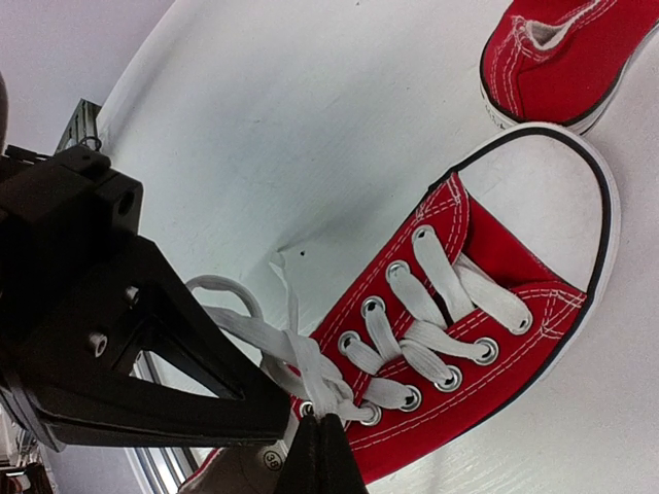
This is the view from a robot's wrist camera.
sensor-to-surface at (34, 170) distance (inches) ... 3.0
further back: the surface at (519, 182) or the surface at (39, 165) ... surface at (519, 182)
farther of the surface at (476, 366) and the surface at (198, 272) ... surface at (198, 272)
